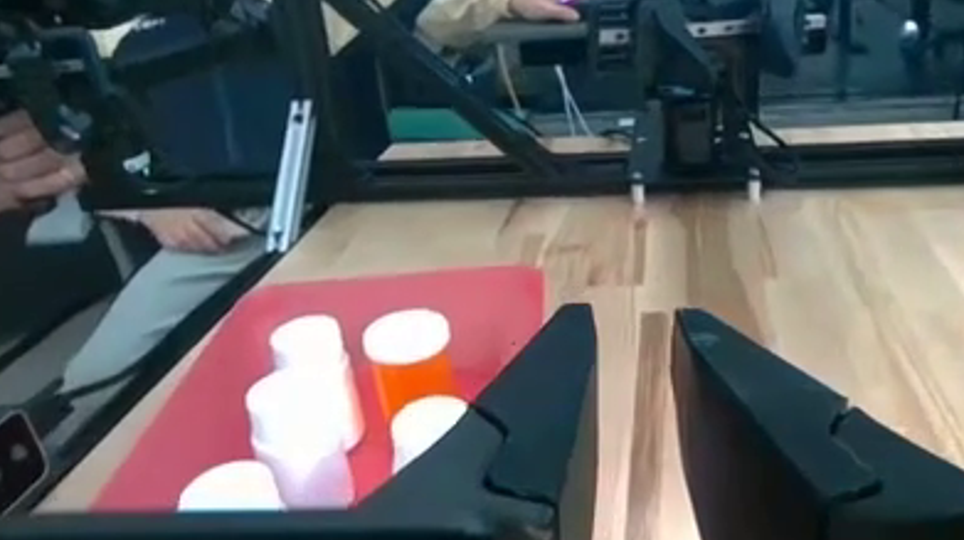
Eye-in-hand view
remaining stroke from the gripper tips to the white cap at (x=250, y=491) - 0.158 m.
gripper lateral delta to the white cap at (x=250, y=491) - Left by 0.138 m.
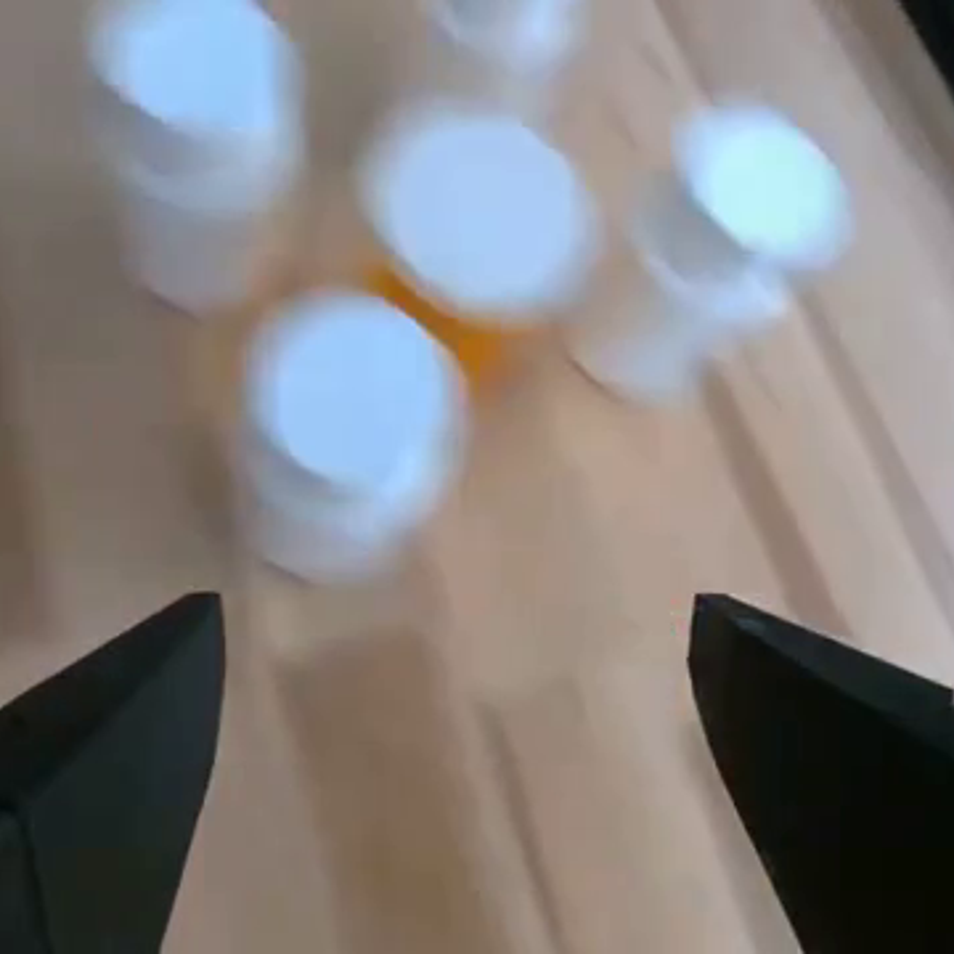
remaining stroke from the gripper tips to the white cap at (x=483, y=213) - 0.081 m.
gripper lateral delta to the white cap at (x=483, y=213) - Right by 0.008 m.
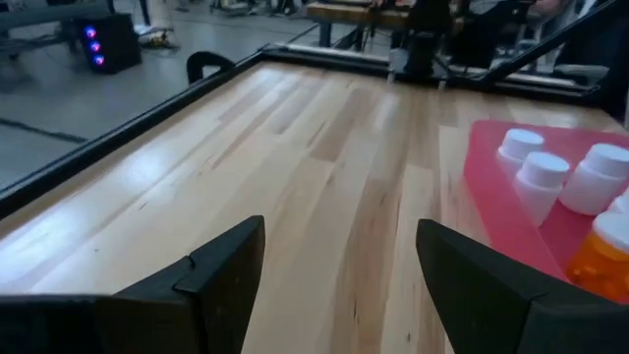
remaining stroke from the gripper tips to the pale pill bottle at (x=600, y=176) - 0.209 m.
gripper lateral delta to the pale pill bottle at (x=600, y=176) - Right by 0.280 m.
